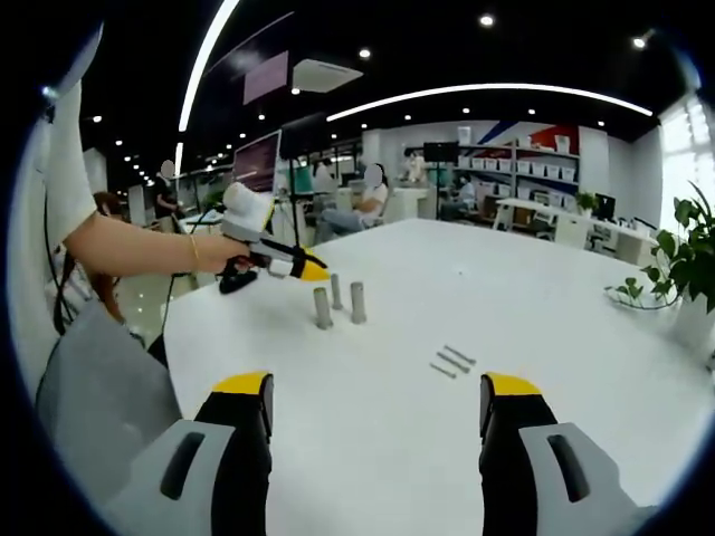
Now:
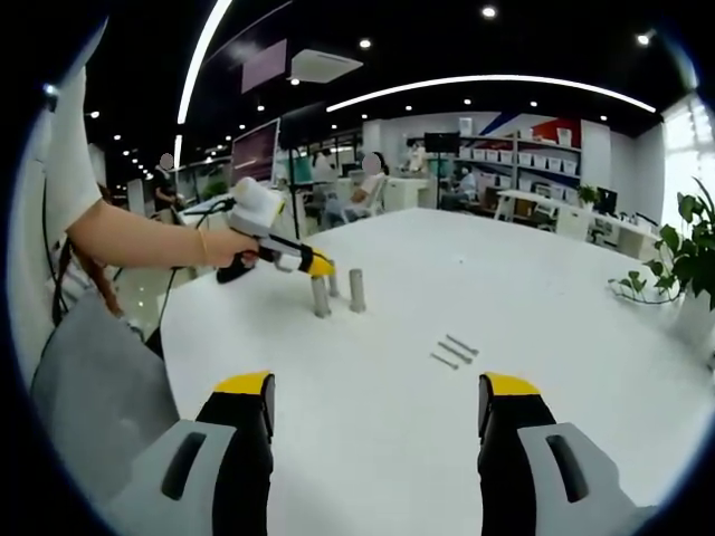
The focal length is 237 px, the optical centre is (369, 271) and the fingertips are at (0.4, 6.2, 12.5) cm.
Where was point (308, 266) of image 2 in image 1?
[301, 271]
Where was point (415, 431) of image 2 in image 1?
[415, 437]
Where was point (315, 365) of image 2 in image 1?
[317, 374]
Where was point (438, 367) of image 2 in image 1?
[437, 376]
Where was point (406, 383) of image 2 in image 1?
[405, 392]
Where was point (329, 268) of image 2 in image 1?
[321, 272]
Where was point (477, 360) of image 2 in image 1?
[474, 369]
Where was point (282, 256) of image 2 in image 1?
[272, 261]
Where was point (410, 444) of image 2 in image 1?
[410, 450]
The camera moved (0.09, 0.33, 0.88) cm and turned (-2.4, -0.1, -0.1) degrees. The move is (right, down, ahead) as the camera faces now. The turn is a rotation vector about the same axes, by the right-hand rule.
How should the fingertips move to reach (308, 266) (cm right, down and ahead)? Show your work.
Match in image 1: (301, 271)
Lens distortion: small
Corrected for the turn = (301, 271) rotated by (2.4, 0.1, 0.1) degrees = (301, 261)
Shift in x = 301 - 308 = -7 px, too small to triangulate
Depth ≈ 35.2 cm
Right of the camera ≈ -9.2 cm
Down from the camera ≈ -0.8 cm
Offset = (right, down, depth) - fingertips = (-9.2, -0.8, 35.2) - (0.4, 6.2, 12.5) = (-9.6, -7.0, 22.7) cm
Between the fingers? no
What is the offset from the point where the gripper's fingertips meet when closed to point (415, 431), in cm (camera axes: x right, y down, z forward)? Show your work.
Match in image 1: (415, 437)
Lens distortion: too large to triangulate
Depth ≈ 17.9 cm
Right of the camera ≈ 4.2 cm
Down from the camera ≈ 14.7 cm
Offset = (right, down, depth) - fingertips = (4.2, 14.7, 17.9) - (0.4, 6.2, 12.5) = (3.8, 8.5, 5.4) cm
Between the fingers? no
